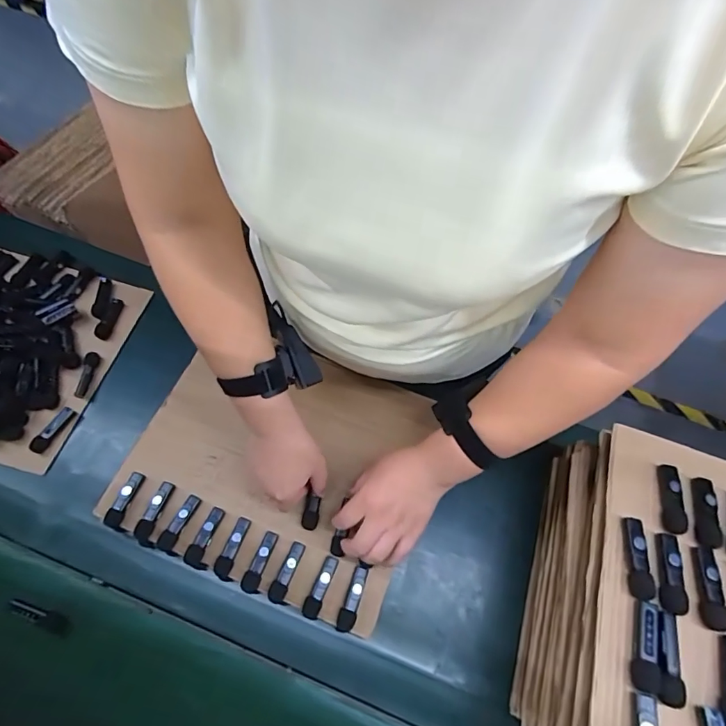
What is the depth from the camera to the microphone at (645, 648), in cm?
36.2
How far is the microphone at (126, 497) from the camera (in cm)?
52.2
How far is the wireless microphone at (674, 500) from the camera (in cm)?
42.6
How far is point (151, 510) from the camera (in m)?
0.519
